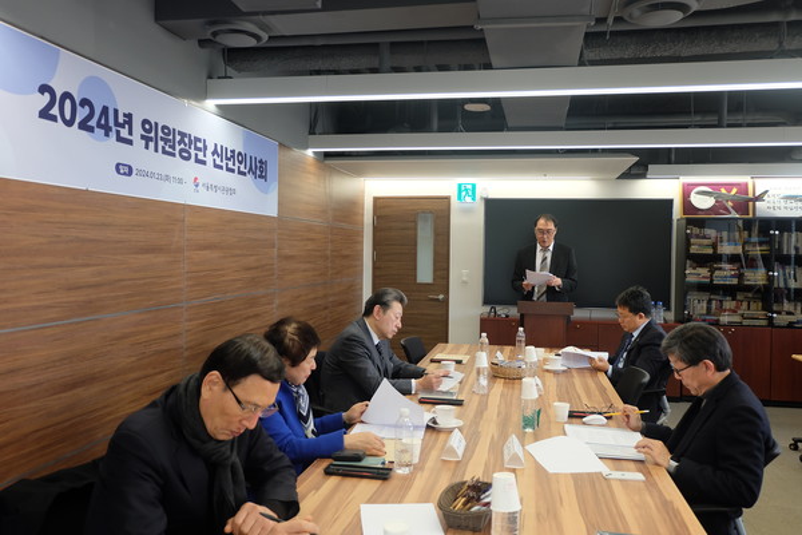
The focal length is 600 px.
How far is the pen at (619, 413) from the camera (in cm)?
236.7
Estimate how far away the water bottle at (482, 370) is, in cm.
318.7
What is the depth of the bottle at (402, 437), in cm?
197.7
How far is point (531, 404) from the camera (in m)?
2.483
